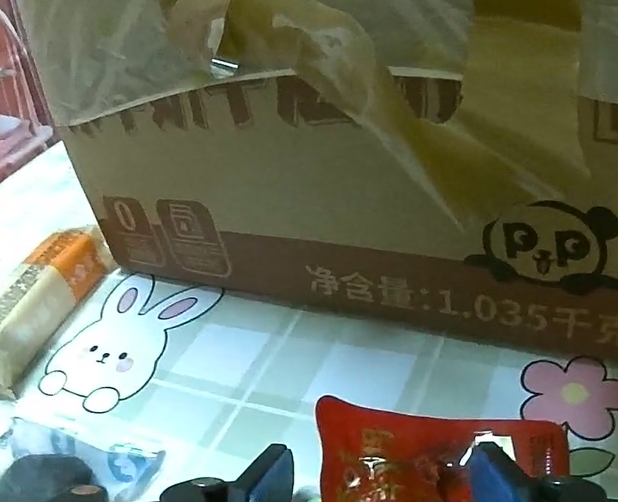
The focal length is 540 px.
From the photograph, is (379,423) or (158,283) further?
(158,283)

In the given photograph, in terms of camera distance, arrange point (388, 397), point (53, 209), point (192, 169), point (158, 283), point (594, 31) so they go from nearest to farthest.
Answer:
point (594, 31) < point (388, 397) < point (192, 169) < point (158, 283) < point (53, 209)

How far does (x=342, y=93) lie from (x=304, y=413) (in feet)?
0.410

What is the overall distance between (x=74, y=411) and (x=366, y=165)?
0.539 feet

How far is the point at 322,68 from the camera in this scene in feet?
0.365

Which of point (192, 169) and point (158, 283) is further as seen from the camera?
point (158, 283)

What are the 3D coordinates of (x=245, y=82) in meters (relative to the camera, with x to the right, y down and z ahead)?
(-0.023, -0.059, 0.187)

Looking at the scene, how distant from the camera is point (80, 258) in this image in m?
0.297

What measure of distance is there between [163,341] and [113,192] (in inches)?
3.19

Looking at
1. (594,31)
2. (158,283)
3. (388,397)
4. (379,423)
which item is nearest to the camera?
(594,31)

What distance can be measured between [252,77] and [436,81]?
2.50 inches

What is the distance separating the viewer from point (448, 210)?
11.7cm

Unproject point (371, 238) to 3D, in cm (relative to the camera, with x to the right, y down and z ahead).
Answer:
(2.3, -0.5, 20.1)

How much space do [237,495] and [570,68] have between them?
128mm

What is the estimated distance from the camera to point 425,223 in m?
0.184

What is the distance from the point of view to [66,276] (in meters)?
0.285

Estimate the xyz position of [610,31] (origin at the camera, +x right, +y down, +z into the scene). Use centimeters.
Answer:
(7.4, -5.9, 11.7)

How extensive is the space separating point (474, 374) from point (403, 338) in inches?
1.36

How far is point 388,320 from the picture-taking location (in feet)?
0.742

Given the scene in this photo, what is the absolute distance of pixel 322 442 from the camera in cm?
13.6

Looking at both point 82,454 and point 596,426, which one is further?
point 82,454

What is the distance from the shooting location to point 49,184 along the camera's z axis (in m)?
0.496

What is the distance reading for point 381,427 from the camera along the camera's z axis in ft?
0.462
